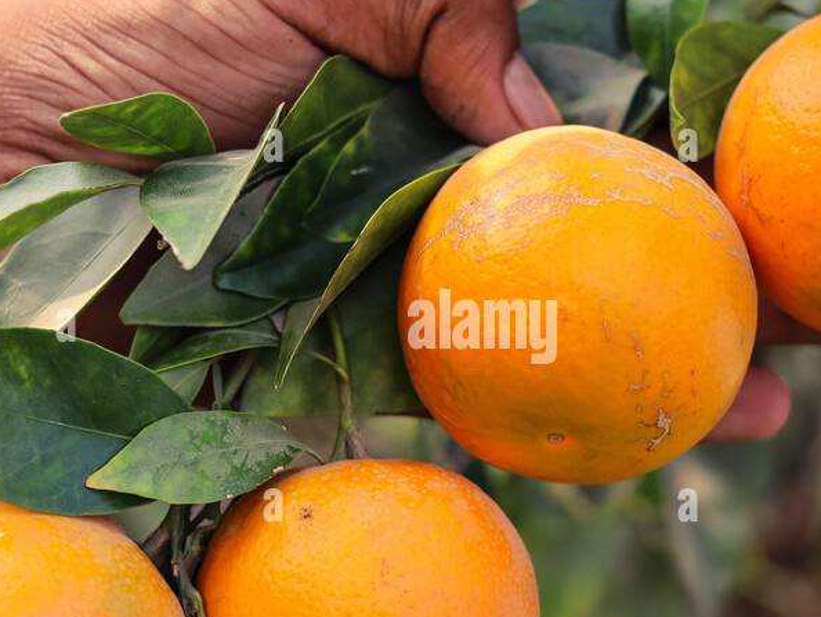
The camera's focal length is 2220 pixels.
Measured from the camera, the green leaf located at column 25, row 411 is 44.1 centimetres away.
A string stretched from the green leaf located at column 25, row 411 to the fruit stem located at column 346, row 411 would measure 6.9 centimetres.
